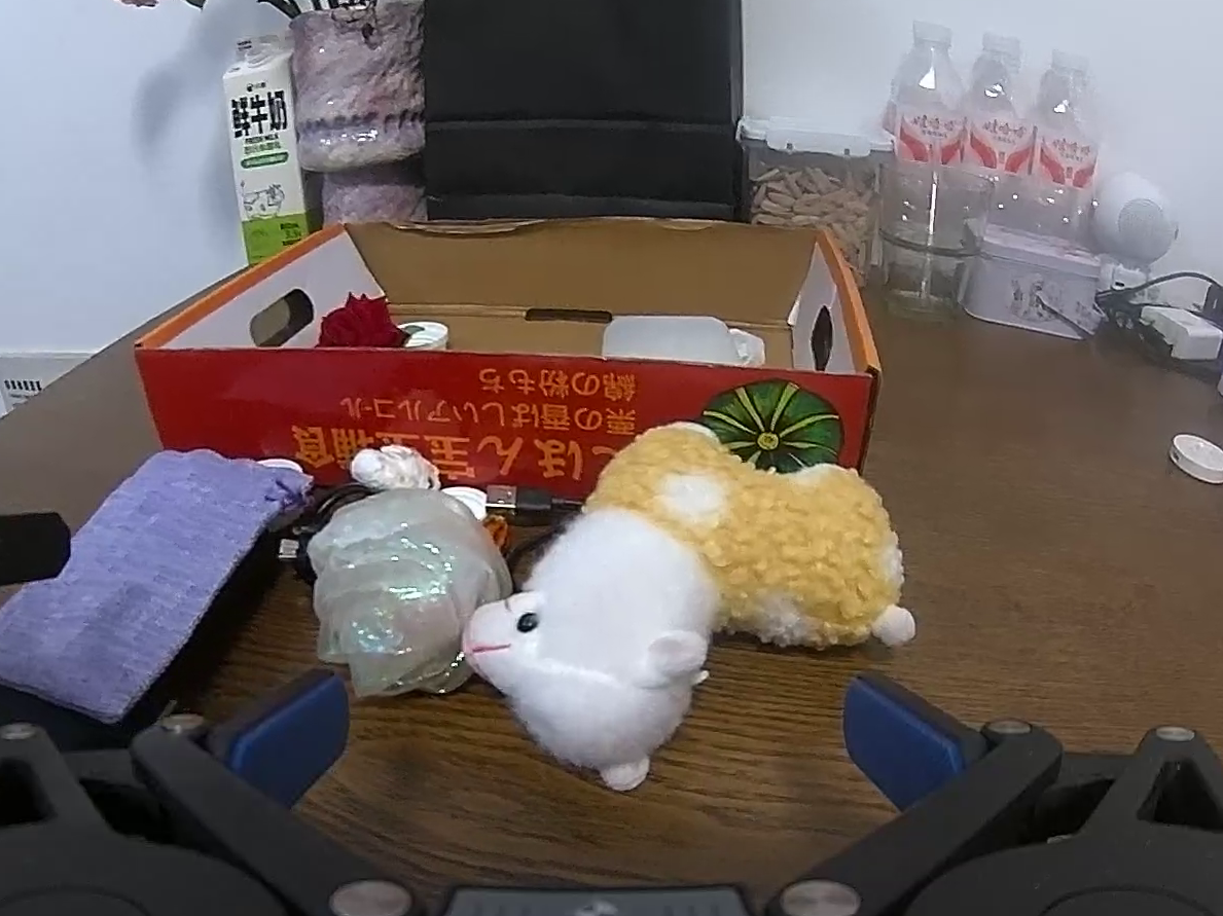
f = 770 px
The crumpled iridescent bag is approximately 2.4 inches in width.
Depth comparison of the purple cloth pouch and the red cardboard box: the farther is the red cardboard box.
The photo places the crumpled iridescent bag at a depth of 8.2 inches.
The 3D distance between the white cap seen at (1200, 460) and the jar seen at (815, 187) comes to 13.4 inches.
